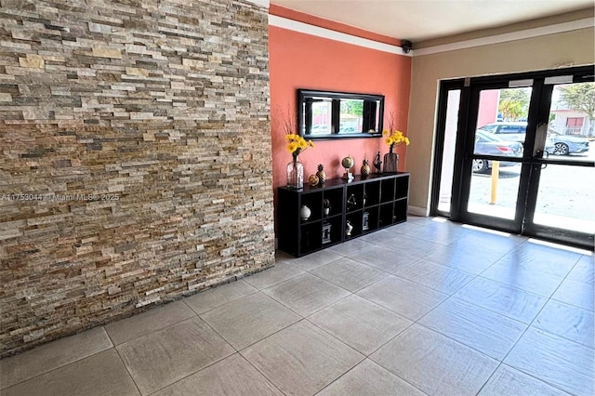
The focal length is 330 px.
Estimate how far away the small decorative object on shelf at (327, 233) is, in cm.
395.3
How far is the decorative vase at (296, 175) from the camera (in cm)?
364.6
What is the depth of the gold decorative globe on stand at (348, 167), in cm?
417.6
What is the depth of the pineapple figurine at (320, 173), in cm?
388.2
